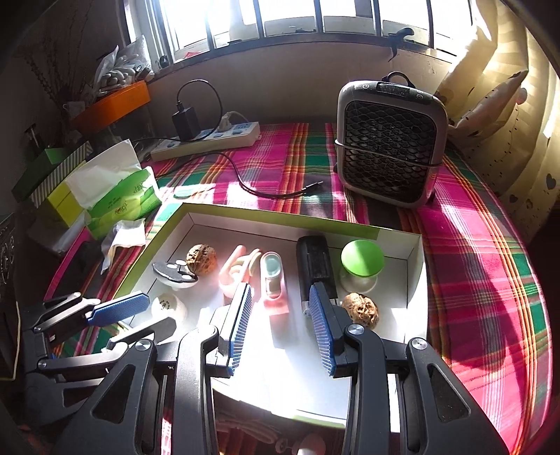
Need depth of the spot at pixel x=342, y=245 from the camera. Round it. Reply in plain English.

In this image, the depth of the spot at pixel x=342, y=245 is roughly 0.19 m.

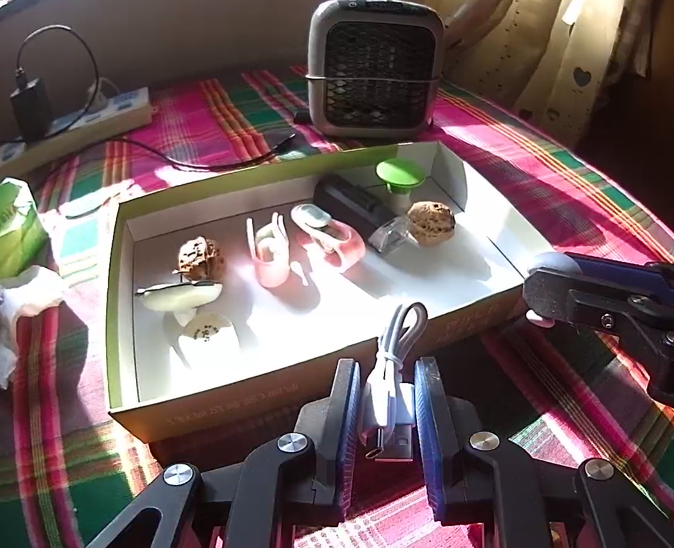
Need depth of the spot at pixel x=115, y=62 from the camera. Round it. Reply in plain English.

In this image, the depth of the spot at pixel x=115, y=62 is roughly 0.43 m.

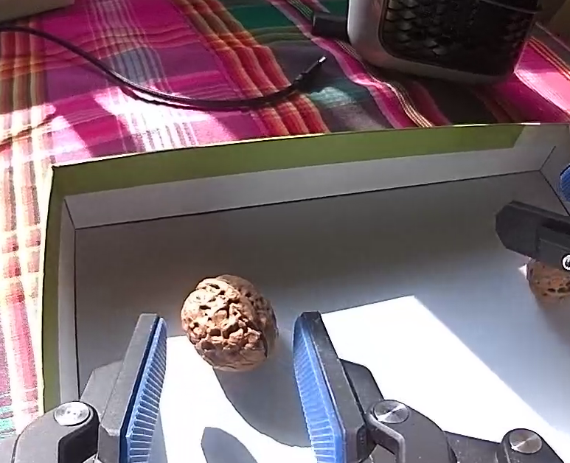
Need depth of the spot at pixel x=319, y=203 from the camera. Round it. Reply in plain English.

In this image, the depth of the spot at pixel x=319, y=203 is roughly 0.19 m.

